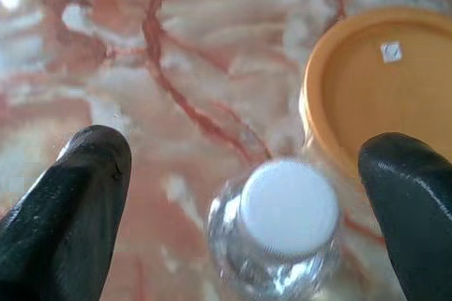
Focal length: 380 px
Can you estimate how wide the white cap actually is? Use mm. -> ~26 millimeters
